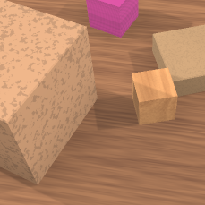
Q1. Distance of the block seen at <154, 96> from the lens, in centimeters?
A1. 28.8

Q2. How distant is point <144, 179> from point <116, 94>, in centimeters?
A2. 8.5

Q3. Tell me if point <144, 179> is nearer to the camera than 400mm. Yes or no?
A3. yes

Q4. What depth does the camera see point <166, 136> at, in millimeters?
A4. 300

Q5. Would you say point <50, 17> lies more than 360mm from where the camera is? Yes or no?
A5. no

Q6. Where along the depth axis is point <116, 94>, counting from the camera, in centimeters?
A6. 33.1

